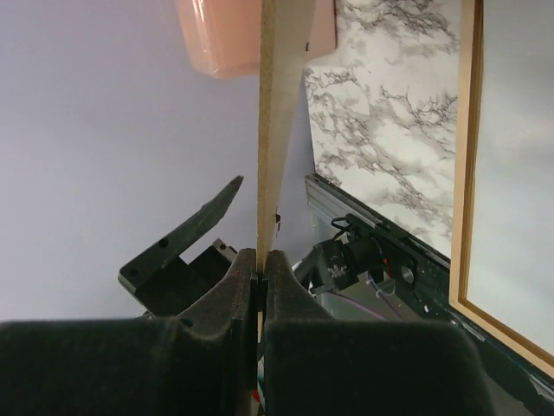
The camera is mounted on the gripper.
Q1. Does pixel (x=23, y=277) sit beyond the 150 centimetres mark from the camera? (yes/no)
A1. No.

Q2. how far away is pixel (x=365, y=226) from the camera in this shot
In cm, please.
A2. 65.2

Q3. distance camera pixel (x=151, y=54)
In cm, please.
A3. 62.8

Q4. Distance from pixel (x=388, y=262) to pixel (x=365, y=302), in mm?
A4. 193

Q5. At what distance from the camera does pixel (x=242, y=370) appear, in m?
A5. 0.064

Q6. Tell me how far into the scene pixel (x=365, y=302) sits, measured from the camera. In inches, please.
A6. 30.5

